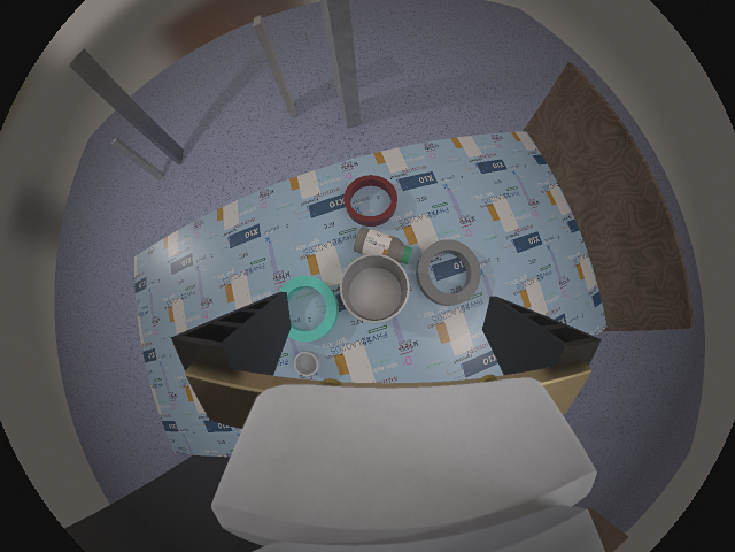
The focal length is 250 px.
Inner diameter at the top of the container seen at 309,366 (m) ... 0.04
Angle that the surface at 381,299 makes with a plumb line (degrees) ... 90
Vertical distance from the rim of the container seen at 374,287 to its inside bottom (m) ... 0.08
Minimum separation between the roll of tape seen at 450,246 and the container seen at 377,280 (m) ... 0.03
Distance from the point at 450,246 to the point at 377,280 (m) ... 0.14
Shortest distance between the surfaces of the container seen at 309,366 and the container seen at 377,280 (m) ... 0.10
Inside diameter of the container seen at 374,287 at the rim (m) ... 0.09
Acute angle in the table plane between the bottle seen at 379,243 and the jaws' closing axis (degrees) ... 18
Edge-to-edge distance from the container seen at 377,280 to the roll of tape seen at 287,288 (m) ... 0.02
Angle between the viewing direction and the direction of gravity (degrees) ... 10
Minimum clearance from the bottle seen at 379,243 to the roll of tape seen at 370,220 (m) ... 0.01
